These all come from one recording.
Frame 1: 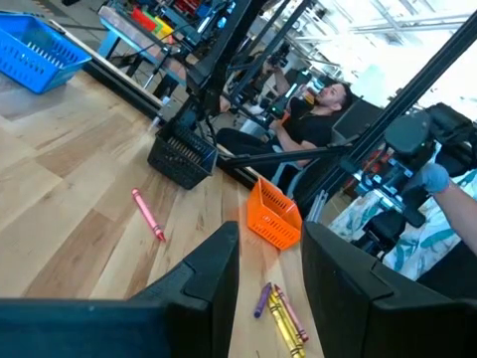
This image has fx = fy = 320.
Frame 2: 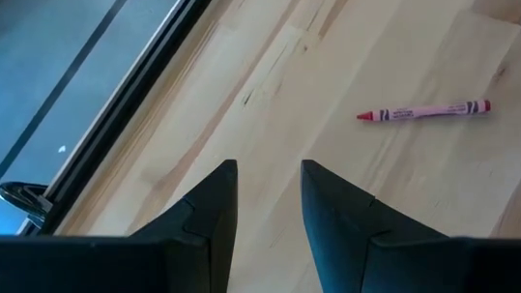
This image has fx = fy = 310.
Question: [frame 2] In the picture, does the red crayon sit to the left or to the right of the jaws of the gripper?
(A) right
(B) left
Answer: A

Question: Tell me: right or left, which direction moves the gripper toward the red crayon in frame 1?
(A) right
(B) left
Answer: B

